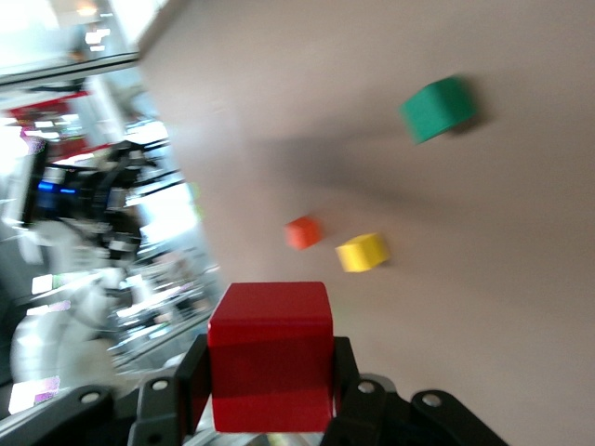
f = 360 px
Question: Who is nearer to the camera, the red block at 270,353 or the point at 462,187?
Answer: It looks like the red block at 270,353 is nearer.

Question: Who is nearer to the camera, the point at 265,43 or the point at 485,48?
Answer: It looks like the point at 485,48 is nearer.

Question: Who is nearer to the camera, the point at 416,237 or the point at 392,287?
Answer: It looks like the point at 416,237 is nearer.

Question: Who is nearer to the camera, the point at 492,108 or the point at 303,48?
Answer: It looks like the point at 492,108 is nearer.

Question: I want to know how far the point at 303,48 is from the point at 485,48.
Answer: That's roughly 30.4 cm.

